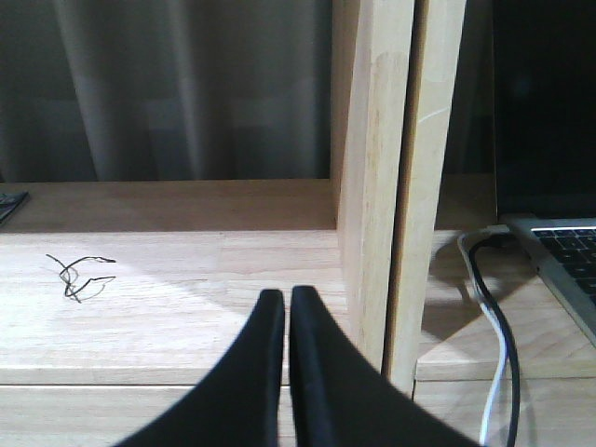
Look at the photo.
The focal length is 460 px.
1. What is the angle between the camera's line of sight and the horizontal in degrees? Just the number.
29
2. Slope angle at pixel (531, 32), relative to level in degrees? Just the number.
73
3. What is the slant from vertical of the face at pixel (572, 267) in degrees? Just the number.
88
